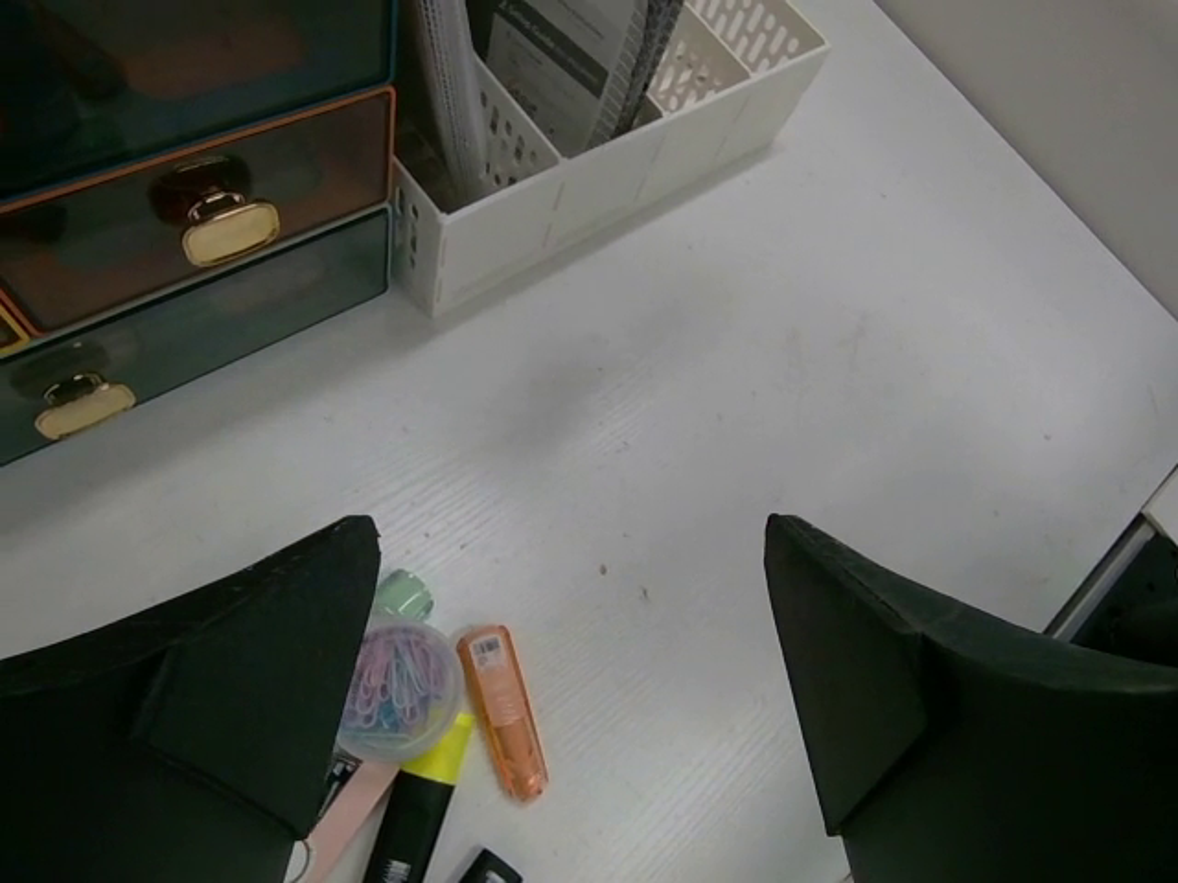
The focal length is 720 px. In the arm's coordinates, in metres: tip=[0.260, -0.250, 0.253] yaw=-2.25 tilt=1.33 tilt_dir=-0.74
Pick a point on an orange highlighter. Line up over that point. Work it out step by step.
Orange highlighter: at (497, 688)
Spot straight below the gripper: (462, 675)
Offset right in the image ≈ 0.018 m
Offset up in the image ≈ -0.006 m
Image right, in the arm's axes = (cos(yaw), sin(yaw)) = (cos(-2.25), sin(-2.25)) = (-0.628, -0.778)
Image up, in the arm's axes = (-sin(yaw), cos(yaw)) = (0.778, -0.628)
Move = offset right · image right + offset up · image up = 0.018 · (-0.628, -0.778) + (-0.006) · (0.778, -0.628) = (-0.016, -0.010) m
Goal = tip + move = (0.260, -0.250) + (-0.016, -0.010) = (0.244, -0.260) m
Distance to move = √((-0.016)² + (-0.010)²) = 0.019 m
Lined up already (within 0.02 m)? 0.019 < 0.02, so yes
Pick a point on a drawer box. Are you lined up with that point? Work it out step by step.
Drawer box: at (92, 249)
Spot straight below the gripper: (462, 675)
Offset right in the image ≈ -0.159 m
Offset up in the image ≈ 0.133 m
Image right, in the arm's axes = (cos(yaw), sin(yaw)) = (cos(-2.25), sin(-2.25)) = (-0.628, -0.778)
Image up, in the arm's axes = (-sin(yaw), cos(yaw)) = (0.778, -0.628)
Move = offset right · image right + offset up · image up = -0.159 · (-0.628, -0.778) + 0.133 · (0.778, -0.628) = (0.203, 0.040) m
Goal = tip + move = (0.260, -0.250) + (0.203, 0.040) = (0.463, -0.210) m
Distance to move = √(0.203² + 0.040²) = 0.207 m
Lined up (within 0.02 m)? 0.207 ≥ 0.02, so no
